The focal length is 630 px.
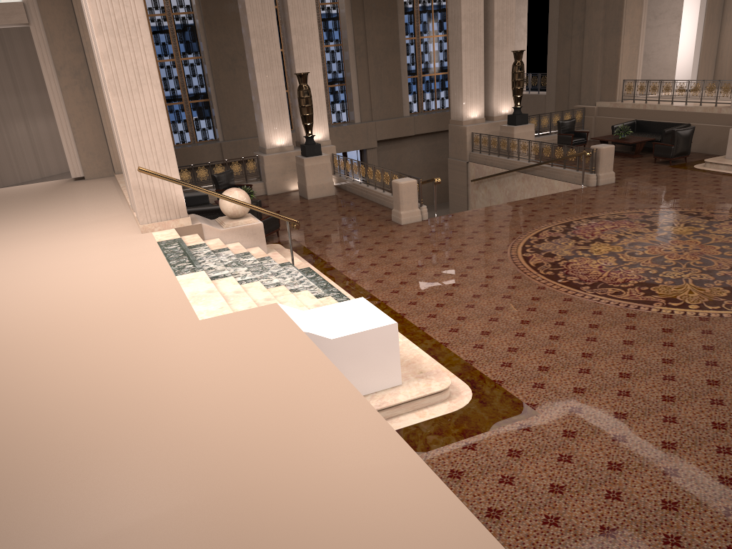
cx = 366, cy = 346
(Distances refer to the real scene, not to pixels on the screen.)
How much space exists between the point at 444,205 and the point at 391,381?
21.2 metres

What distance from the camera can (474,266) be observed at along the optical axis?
969 cm

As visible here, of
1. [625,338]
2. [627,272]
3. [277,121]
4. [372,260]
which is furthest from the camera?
[277,121]

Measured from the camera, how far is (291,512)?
11.0 ft

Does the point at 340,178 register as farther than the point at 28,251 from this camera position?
Yes

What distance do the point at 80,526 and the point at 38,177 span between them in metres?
20.6

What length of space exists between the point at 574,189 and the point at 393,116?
1205 cm

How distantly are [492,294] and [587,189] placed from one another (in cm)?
660

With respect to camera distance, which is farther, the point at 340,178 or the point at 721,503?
the point at 340,178

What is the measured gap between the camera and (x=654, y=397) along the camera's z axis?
587 centimetres

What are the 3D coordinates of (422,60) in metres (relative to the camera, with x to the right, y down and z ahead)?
(2.17, -11.06, 24.31)

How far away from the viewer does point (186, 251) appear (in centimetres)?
824

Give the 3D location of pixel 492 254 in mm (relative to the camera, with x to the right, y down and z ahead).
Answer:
(2028, -1478, 10124)

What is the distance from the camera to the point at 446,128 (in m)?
24.8

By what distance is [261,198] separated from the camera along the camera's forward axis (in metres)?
15.8

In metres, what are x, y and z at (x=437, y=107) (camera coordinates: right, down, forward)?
(2.85, -9.59, 25.26)

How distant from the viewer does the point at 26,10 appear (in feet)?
42.8

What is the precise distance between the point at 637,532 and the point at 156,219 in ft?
25.4

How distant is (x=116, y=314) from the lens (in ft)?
20.7

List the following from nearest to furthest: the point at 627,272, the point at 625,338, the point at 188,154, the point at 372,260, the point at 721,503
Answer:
the point at 721,503 → the point at 625,338 → the point at 627,272 → the point at 372,260 → the point at 188,154

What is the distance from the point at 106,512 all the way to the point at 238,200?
645cm

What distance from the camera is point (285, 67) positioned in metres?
22.4

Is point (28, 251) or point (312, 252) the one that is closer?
point (28, 251)
